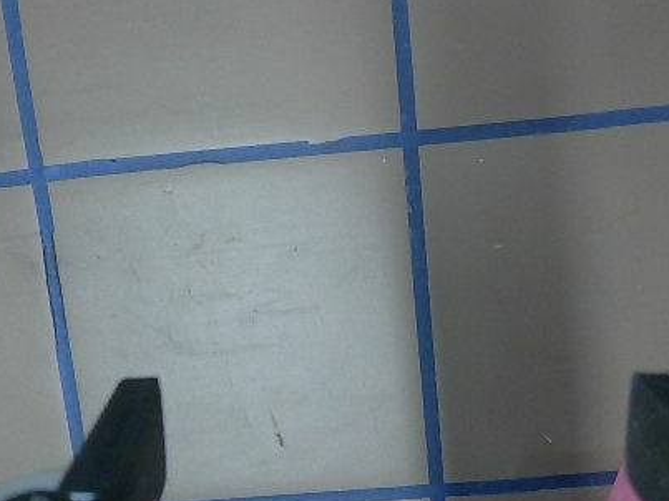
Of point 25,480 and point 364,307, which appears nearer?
point 364,307

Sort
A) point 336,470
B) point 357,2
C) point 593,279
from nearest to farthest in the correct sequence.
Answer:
point 357,2 < point 593,279 < point 336,470

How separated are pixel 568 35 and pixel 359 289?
0.20 meters

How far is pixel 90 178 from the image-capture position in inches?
19.53

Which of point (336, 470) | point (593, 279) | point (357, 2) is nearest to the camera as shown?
point (357, 2)

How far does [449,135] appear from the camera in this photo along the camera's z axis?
1.574 feet

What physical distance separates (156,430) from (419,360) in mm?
384

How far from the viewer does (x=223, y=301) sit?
0.51 meters

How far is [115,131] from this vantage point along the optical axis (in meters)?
0.49

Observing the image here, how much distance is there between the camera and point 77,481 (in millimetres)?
112

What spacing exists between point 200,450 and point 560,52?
349 mm

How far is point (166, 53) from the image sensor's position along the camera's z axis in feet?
1.56

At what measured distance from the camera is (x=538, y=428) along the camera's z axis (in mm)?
520

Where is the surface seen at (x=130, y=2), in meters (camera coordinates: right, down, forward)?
(-0.126, -0.153, 0.470)

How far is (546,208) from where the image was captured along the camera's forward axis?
1.598ft

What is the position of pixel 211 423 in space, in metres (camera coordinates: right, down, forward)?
(-0.082, 0.116, 0.530)

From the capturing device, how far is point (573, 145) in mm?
478

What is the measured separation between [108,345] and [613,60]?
370mm

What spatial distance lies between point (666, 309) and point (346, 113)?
240 mm

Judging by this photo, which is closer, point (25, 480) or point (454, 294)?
point (454, 294)

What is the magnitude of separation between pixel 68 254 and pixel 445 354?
25.4 centimetres

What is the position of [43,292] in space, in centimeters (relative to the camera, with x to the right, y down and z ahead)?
(-19.1, 2.8, 51.5)

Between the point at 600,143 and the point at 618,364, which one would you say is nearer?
the point at 600,143
